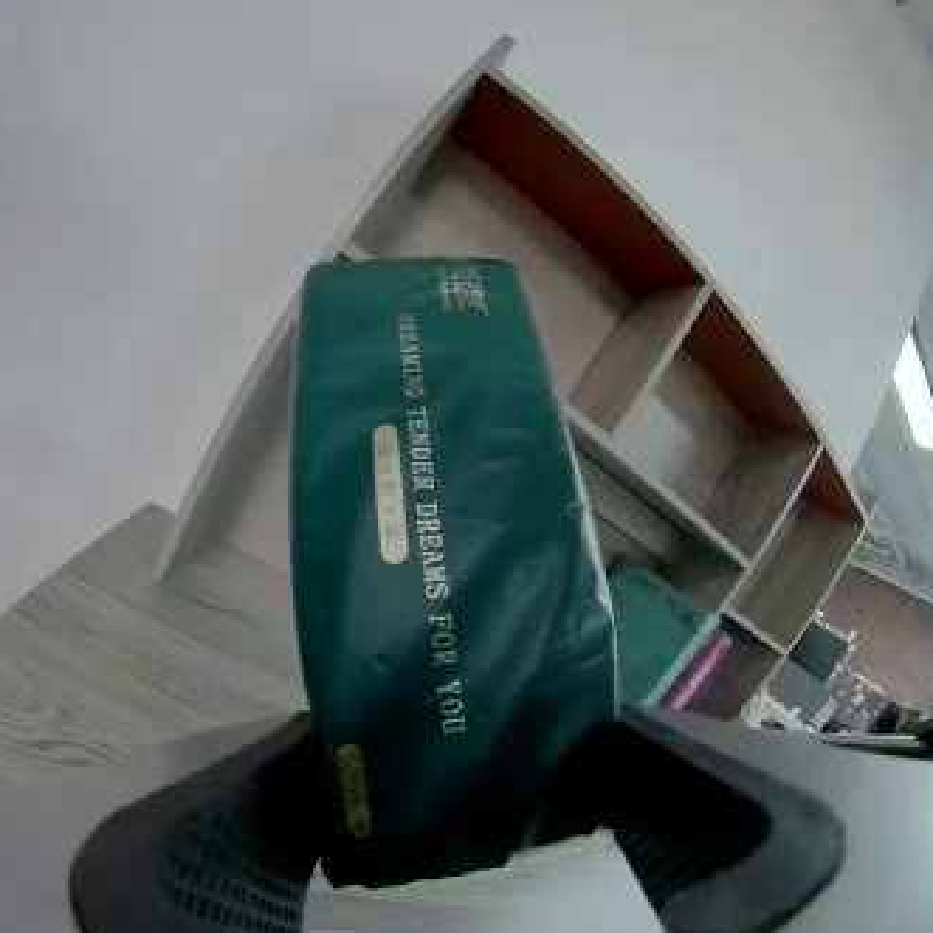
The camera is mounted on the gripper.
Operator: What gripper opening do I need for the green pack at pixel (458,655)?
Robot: 75 mm.
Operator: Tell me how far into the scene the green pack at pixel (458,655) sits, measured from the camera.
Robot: 94 mm.
